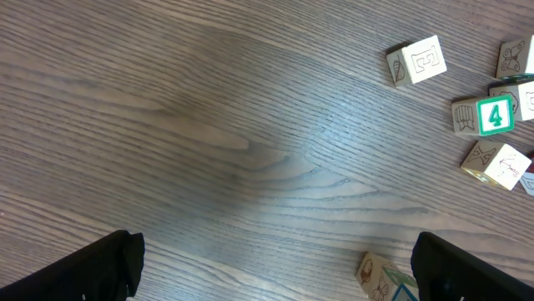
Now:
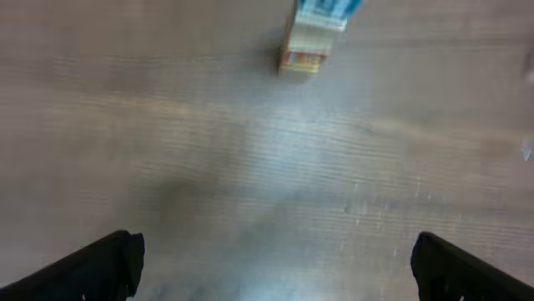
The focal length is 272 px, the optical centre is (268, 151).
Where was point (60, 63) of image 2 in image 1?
[169, 221]
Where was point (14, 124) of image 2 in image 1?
hidden
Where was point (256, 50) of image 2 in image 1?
[340, 251]
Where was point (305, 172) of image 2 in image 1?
out of view
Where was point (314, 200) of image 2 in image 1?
out of view
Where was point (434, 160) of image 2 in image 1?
out of view
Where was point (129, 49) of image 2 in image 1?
[231, 224]
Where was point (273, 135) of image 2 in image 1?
out of view
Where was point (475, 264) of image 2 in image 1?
on the gripper
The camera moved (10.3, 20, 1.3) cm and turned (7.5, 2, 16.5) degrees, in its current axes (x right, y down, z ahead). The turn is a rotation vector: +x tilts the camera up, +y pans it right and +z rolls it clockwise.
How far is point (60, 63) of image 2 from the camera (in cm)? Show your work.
In image 1: (169, 221)
Lens distortion: small
Corrected for the turn = (169, 221) rotated by (-7.5, -2, -16.5) degrees = (184, 290)
Shift in y = 290 - 63 = 227 px
Pixels from centre = 290 - 151 = 139 px
Depth = (focal length × move down - pixels from centre × move ahead) / shift = (272 × 20 - 139 × 1.3) / 227 = (5440 - 180.7) / 227 = 5259.3 / 227 = 23.2 cm
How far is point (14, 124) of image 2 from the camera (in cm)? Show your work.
In image 1: hidden, so can't triangulate
Depth by eye ≈ 22.6 cm
